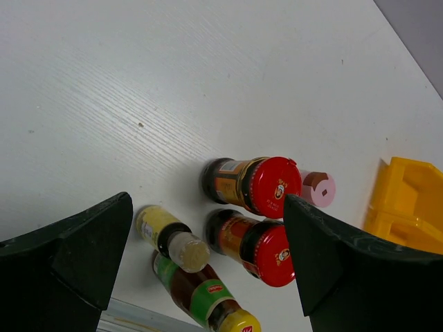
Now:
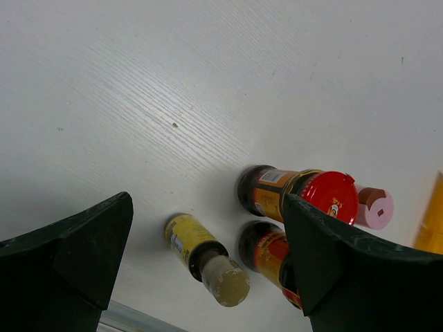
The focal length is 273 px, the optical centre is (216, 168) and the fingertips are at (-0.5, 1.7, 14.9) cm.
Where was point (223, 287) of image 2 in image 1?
[186, 256]
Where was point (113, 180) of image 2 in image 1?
[85, 177]
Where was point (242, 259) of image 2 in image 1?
[209, 243]
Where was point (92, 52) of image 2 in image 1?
[59, 60]
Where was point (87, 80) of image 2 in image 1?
[55, 86]
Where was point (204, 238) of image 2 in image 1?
[170, 221]
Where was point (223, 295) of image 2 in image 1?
[187, 263]
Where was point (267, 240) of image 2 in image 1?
[229, 223]
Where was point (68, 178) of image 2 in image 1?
[42, 177]
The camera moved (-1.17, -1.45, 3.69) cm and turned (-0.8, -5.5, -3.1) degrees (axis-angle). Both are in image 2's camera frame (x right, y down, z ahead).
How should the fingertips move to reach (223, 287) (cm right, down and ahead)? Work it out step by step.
Same point in image 1: (186, 256)
Lens distortion: small
Corrected for the turn = (186, 256) rotated by (0.8, 5.5, 3.1) degrees = (208, 250)
Shift in y = 250 − 287 = -37 px
Pixels from centre = 250 − 168 = 82 px
Depth = (focal length × move down − pixels from centre × move ahead) / shift = (273 × (-1.45) − 82 × 3.69) / (-37) = (-395.85 − 302.58) / (-37) = -698.43 / (-37) = 18.9 cm
Right of the camera = (x − centre x) × depth / focal length = (223 − 216) × 18.9 / 273 = 0.5 cm
Down from the camera = (y − centre y) × depth / focal length = (287 − 168) × 18.9 / 273 = 8.2 cm
Offset = (right, down, depth) − fingertips = (0.5, 8.2, 18.9) − (-0.5, 1.7, 14.9) = (1.0, 6.5, 4.0) cm
Would the fingertips close on that exact spot? no
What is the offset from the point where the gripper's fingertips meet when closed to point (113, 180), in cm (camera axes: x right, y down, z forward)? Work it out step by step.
Same point in image 1: (85, 177)
Lens distortion: small
Corrected for the turn = (85, 177) rotated by (0.8, 5.5, 3.1) degrees = (116, 167)
Shift in y = 167 − 180 = -13 px
Pixels from centre = 167 − 168 = -1 px
Depth = (focal length × move down − pixels from centre × move ahead) / shift = (273 × (-1.45) − (-1) × 3.69) / (-13) = (-395.85 − (-3.69)) / (-13) = -392.16 / (-13) = 30.2 cm
Right of the camera = (x − centre x) × depth / focal length = (113 − 216) × 30.2 / 273 = -11.4 cm
Down from the camera = (y − centre y) × depth / focal length = (180 − 168) × 30.2 / 273 = 1.3 cm
Offset = (right, down, depth) − fingertips = (-11.4, 1.3, 30.2) − (-0.5, 1.7, 14.9) = (-10.9, -0.4, 15.3) cm
Would the fingertips close on that exact spot? no
